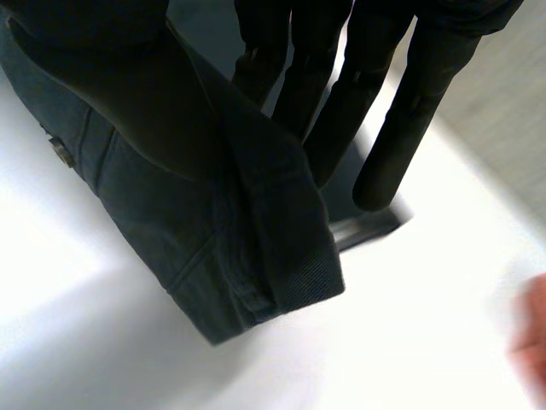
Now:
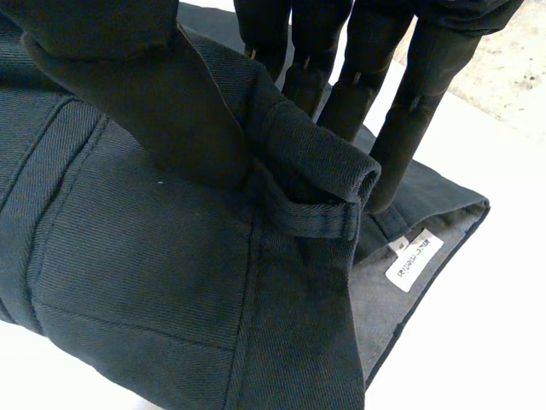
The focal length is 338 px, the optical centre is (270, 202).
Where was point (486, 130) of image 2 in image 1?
[432, 140]
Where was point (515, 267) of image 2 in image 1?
[405, 237]
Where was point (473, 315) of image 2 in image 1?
[362, 256]
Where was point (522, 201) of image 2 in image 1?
[434, 197]
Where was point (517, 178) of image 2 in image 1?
[438, 181]
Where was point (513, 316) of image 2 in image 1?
[389, 263]
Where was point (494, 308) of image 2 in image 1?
[378, 256]
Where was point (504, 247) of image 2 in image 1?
[403, 223]
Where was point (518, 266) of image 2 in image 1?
[407, 237]
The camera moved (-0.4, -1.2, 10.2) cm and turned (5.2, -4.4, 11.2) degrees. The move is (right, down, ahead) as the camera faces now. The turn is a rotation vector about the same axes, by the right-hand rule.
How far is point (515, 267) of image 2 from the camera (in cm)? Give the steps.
Match in image 1: (405, 237)
Lens distortion: small
Without the rotation = (405, 237) rotated by (-5.2, 4.4, -11.2) degrees = (445, 239)
Parallax in x = 445 - 515 = -70 px
Pixels from centre = 445 - 270 = 175 px
Depth = (focal length * move right - pixels from centre * move ahead) / parallax = (338 * (-0.4) - 175 * 10.2) / (-70) = (-135.2 - 1785) / (-70) = -1920.2 / (-70) = 27.4 cm
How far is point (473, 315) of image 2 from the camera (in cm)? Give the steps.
Match in image 1: (362, 256)
Lens distortion: small
Without the rotation = (362, 256) rotated by (-5.2, 4.4, -11.2) degrees = (404, 267)
Parallax in x = 404 - 473 = -69 px
Pixels from centre = 404 - 270 = 134 px
Depth = (focal length * move right - pixels from centre * move ahead) / parallax = (338 * (-0.4) - 134 * 10.2) / (-69) = (-135.2 - 1366.8) / (-69) = -1502 / (-69) = 21.8 cm
